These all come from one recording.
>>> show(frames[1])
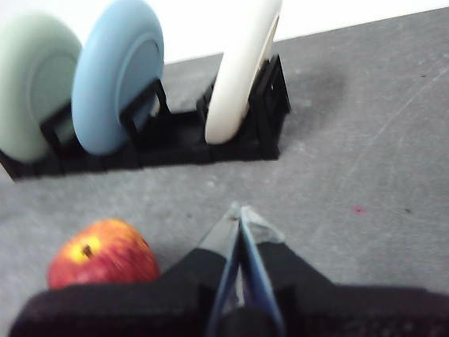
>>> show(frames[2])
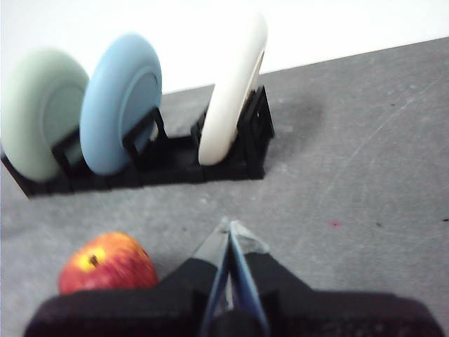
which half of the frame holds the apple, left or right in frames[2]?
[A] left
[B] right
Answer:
[A] left
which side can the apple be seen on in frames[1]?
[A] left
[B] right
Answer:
[A] left
